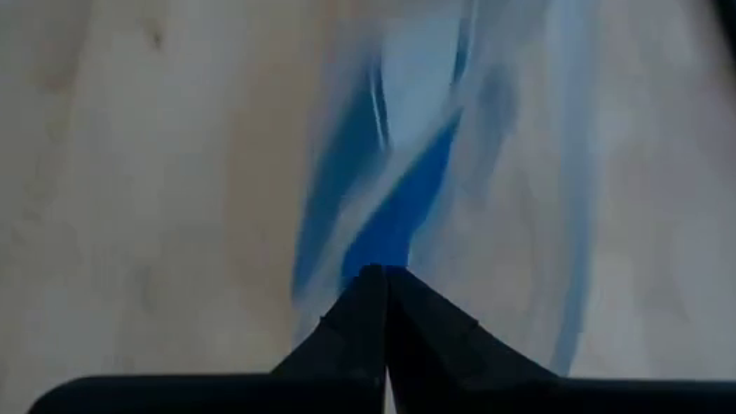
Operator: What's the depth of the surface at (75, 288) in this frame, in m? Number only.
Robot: 0.208
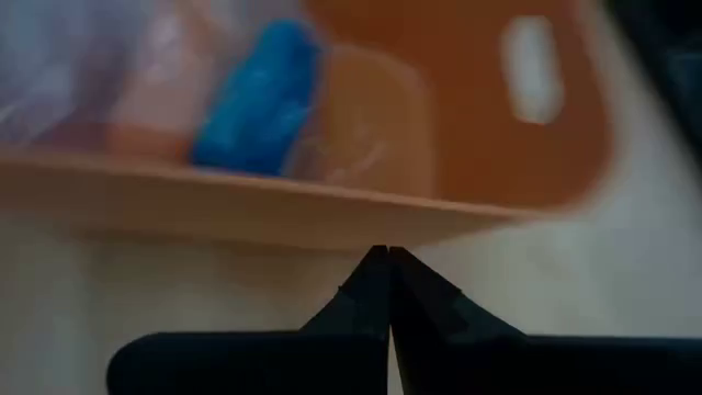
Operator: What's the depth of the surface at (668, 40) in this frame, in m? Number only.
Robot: 0.356
